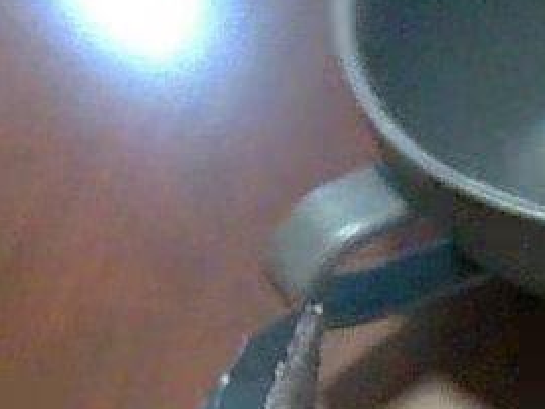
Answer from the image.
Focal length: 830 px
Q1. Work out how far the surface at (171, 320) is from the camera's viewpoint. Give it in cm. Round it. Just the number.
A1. 19

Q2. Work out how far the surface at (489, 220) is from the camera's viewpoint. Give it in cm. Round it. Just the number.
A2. 12

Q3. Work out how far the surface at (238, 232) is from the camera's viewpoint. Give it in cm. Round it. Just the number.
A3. 20

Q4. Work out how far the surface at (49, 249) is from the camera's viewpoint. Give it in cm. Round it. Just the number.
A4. 21

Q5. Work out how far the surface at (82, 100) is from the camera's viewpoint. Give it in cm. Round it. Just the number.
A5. 24

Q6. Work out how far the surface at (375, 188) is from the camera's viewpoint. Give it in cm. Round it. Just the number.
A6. 15

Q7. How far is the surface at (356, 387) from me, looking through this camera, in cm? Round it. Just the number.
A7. 17

